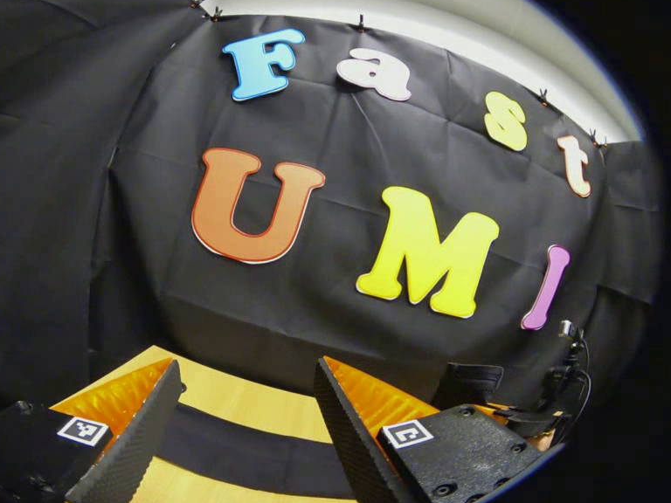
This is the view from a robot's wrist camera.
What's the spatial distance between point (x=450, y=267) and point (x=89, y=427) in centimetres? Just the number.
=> 70.5
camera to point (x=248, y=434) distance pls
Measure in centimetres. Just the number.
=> 41.5
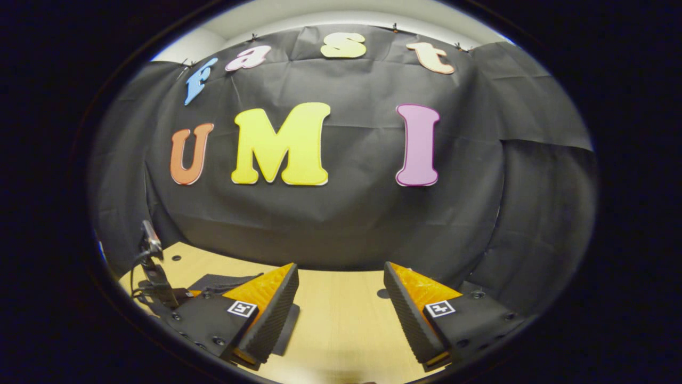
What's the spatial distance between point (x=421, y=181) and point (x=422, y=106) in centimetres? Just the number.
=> 29.6
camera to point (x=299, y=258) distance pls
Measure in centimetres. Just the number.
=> 61.4
